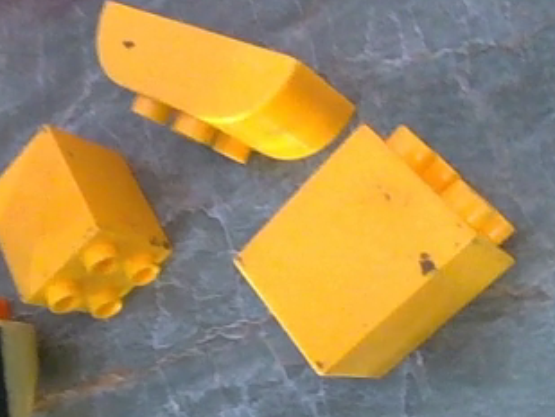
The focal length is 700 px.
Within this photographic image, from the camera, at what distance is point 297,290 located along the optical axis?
0.14 meters

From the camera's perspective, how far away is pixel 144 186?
0.679ft

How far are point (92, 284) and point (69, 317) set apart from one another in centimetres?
3.2

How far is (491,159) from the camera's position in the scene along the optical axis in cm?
16.0

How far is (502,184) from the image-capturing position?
157 mm

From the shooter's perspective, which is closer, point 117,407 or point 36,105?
point 117,407

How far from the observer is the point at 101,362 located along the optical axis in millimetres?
201

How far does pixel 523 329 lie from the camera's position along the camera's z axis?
0.15 metres

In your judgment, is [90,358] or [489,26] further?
[90,358]

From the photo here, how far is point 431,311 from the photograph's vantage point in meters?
0.14

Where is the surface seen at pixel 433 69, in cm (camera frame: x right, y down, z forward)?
(3.5, -3.1, 17.1)

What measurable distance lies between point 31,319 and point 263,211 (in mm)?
91

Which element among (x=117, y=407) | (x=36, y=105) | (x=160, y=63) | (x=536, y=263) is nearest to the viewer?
(x=536, y=263)

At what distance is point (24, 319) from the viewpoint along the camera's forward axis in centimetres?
22.2

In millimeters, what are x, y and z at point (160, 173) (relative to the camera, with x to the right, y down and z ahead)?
(-34, -10, 205)

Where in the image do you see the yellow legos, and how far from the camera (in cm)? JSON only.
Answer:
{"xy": [374, 247], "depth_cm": 13.4}

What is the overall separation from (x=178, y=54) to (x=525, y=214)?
8.4 cm

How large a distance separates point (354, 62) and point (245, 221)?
0.157 feet
